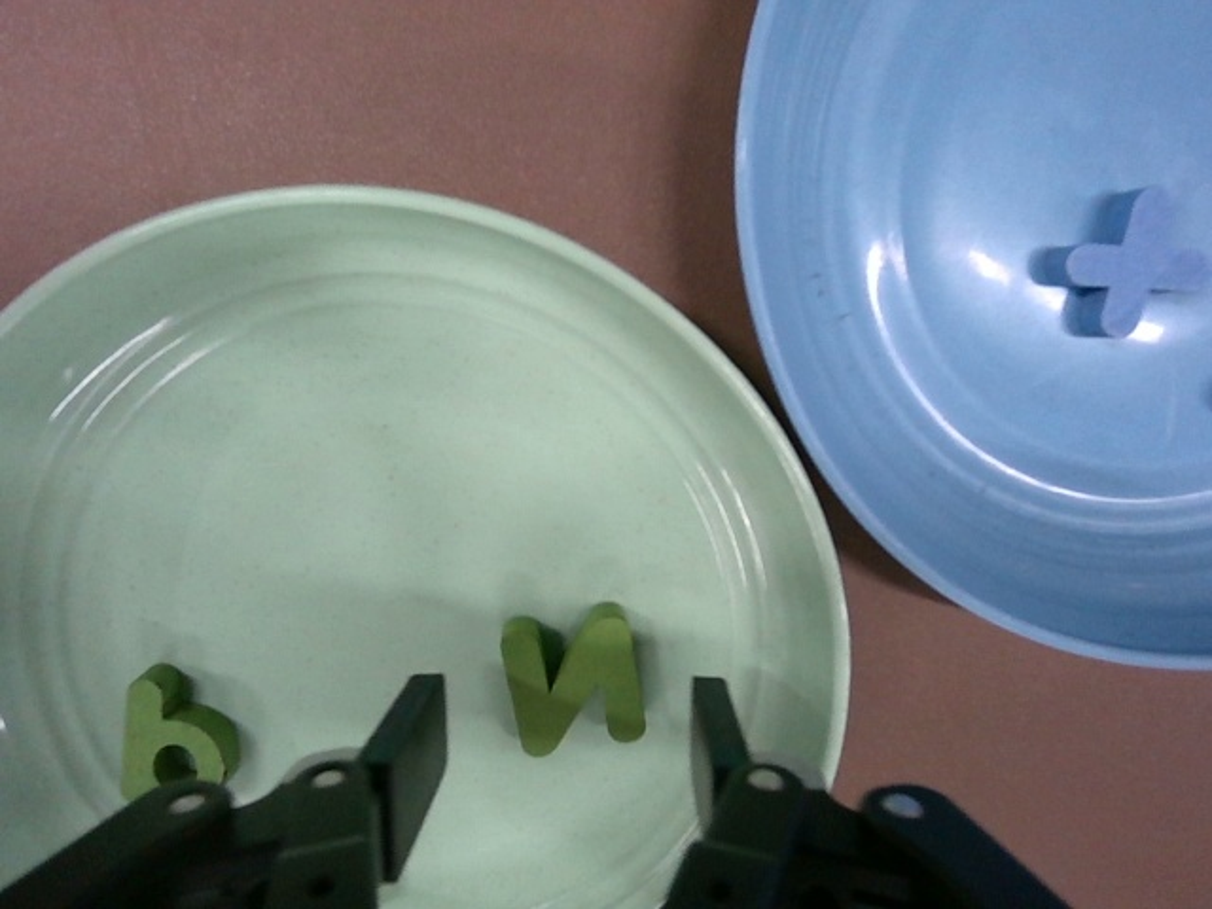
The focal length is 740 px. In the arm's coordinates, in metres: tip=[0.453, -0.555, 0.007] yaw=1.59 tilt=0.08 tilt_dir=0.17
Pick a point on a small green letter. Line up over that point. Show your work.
Small green letter: at (553, 682)
Spot straight below the gripper: (566, 737)
Gap right in the picture ≈ -0.003 m
Gap up in the picture ≈ 0.013 m
Picture right, in the arm's axes = (cos(yaw), sin(yaw)) = (cos(1.59), sin(1.59)) = (-0.019, 1.000)
Picture up, in the arm's axes = (-sin(yaw), cos(yaw)) = (-1.000, -0.019)
Move = gap right × picture right + gap up × picture up = -0.003 × (-0.019, 1.000) + 0.013 × (-1.000, -0.019) = (-0.013, -0.003) m
Goal = tip + move = (0.453, -0.555) + (-0.013, -0.003) = (0.440, -0.558) m
Length of the move = √((-0.013)² + (-0.003)²) = 0.013 m
Already lined up (within 0.02 m)? 0.013 < 0.02, so yes
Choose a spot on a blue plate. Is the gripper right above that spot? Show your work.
Blue plate: at (936, 142)
Spot straight below the gripper: (566, 737)
Gap right in the picture ≈ 0.078 m
Gap up in the picture ≈ 0.128 m
Picture right, in the arm's axes = (cos(yaw), sin(yaw)) = (cos(1.59), sin(1.59)) = (-0.019, 1.000)
Picture up, in the arm's axes = (-sin(yaw), cos(yaw)) = (-1.000, -0.019)
Move = gap right × picture right + gap up × picture up = 0.078 × (-0.019, 1.000) + 0.128 × (-1.000, -0.019) = (-0.129, 0.076) m
Goal = tip + move = (0.453, -0.555) + (-0.129, 0.076) = (0.324, -0.479) m
Length of the move = √((-0.129)² + 0.076²) = 0.150 m
Lined up (within 0.02 m)? 0.150 ≥ 0.02, so no
